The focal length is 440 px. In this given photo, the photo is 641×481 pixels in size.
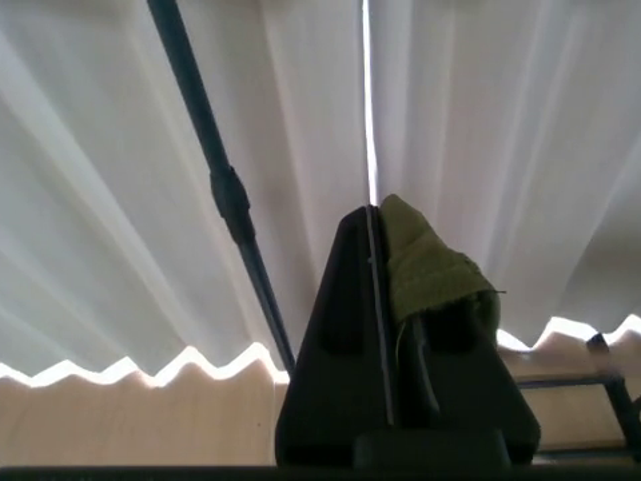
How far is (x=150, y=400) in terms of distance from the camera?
47.03 inches

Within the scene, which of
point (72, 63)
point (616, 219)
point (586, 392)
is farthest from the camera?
point (586, 392)

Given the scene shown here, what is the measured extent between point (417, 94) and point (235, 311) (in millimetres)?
691

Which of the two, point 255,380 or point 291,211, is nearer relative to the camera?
point 291,211

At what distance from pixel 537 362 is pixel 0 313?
1226 mm

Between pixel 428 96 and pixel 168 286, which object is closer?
pixel 428 96

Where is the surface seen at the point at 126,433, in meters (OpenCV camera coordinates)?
(-0.504, 0.503, 1.152)

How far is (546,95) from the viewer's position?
540 millimetres

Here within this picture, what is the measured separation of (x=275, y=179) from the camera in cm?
70.6

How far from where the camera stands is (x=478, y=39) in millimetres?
503

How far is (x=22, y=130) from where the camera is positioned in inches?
23.16

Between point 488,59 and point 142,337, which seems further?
point 142,337

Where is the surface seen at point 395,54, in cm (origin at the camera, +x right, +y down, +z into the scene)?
(8.2, -20.2, 46.2)

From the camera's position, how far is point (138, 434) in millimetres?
1147

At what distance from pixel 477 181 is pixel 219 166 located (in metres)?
0.422

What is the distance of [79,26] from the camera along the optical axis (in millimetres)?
489

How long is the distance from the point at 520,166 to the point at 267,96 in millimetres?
380

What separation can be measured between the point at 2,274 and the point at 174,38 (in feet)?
2.338

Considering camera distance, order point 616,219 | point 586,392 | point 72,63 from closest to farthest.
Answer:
point 72,63 → point 616,219 → point 586,392

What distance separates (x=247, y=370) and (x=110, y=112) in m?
0.824

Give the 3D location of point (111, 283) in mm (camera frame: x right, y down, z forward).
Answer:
(-410, 85, 877)

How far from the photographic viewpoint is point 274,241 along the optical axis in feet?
2.645

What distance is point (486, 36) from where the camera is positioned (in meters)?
0.496
